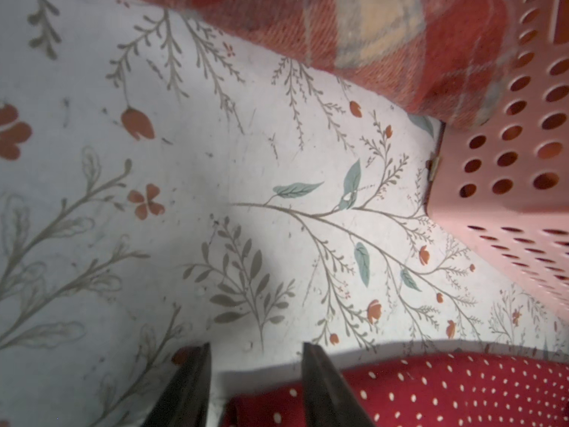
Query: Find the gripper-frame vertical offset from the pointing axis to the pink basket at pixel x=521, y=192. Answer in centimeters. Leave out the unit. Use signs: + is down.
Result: -4.4
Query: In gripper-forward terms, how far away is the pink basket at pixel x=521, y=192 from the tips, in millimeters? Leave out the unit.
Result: 48
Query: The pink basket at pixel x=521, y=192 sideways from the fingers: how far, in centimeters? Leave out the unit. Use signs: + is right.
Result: 12.7
